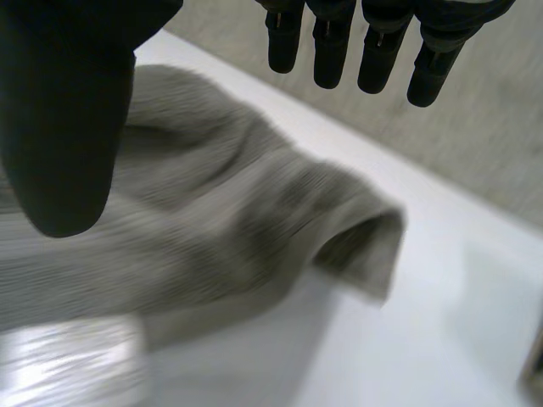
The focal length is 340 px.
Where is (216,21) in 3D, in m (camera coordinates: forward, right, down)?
(0.633, -0.099, -0.342)

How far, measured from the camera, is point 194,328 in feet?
0.59

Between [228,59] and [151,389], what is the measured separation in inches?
24.30

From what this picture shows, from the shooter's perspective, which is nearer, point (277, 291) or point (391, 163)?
point (277, 291)

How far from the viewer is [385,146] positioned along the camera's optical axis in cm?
57.5

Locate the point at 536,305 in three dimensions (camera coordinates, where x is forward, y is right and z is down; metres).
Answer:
(0.318, 0.257, 0.101)

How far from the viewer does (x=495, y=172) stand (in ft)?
1.69

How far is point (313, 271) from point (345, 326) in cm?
4.3

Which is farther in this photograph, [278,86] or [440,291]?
[278,86]

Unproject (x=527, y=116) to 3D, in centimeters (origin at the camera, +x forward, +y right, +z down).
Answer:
(46.7, 36.6, -11.9)

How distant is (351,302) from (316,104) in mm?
450

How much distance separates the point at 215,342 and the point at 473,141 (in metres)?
0.51

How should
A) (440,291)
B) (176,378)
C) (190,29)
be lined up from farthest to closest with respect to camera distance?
(190,29)
(440,291)
(176,378)

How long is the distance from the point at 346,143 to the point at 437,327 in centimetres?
34.2

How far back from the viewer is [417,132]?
54.6 centimetres

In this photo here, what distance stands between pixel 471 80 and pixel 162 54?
0.50m

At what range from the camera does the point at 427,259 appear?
317 mm

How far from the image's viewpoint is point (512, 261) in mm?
377

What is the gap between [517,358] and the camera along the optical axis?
24.6 cm

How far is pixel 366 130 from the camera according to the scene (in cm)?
58.0

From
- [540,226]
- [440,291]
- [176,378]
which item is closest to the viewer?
[176,378]

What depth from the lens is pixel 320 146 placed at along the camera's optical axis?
499 mm

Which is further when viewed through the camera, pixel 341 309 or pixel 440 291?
pixel 440 291
